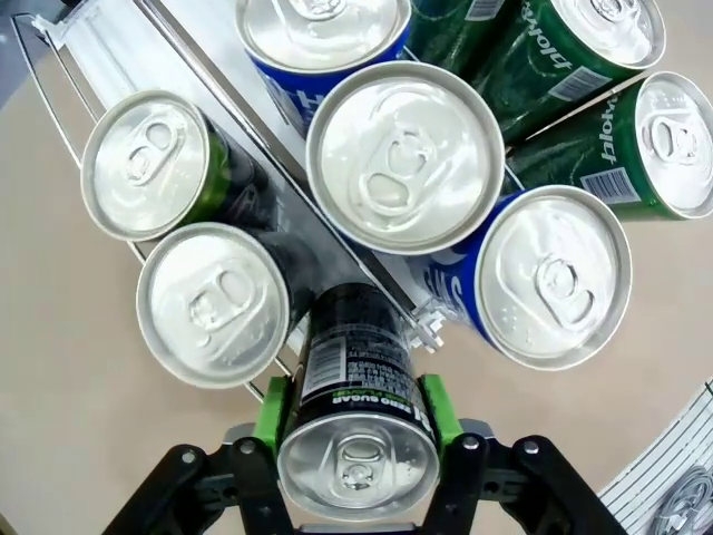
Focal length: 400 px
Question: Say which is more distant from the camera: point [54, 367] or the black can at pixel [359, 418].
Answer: point [54, 367]

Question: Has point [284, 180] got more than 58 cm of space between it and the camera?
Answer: No.

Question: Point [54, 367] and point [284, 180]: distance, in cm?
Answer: 24.1

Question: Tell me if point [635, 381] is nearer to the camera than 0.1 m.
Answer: No.

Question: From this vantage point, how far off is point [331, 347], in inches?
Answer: 5.9

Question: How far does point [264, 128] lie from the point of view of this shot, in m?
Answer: 0.233

